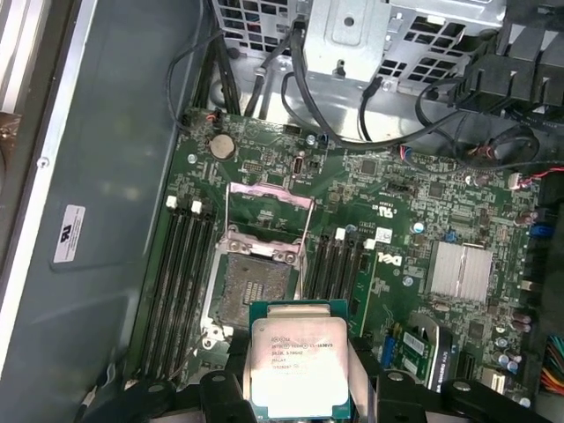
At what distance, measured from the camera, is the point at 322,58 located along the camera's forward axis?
0.214m

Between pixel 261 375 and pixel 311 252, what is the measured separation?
14.3 centimetres

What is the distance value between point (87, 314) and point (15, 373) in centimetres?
5.6

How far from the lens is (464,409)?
9.7 centimetres

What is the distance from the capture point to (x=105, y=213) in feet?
0.691

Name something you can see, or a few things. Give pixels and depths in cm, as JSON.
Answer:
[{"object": "cpu cover", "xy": [269, 193], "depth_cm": 29.0}]

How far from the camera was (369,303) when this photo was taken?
283 mm

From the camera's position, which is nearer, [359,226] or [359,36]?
[359,36]

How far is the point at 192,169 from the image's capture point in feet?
0.963

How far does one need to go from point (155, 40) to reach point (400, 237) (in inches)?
9.07

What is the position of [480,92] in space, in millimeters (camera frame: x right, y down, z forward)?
(128, -78, 220)

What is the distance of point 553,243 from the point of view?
266 millimetres

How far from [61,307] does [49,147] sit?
0.092m

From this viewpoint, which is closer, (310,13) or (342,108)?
(310,13)

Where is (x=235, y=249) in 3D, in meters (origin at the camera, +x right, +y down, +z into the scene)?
(-0.035, 0.028, 0.282)

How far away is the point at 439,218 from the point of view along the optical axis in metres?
0.286

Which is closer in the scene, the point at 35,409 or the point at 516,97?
the point at 35,409

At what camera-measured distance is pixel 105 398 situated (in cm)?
26.1
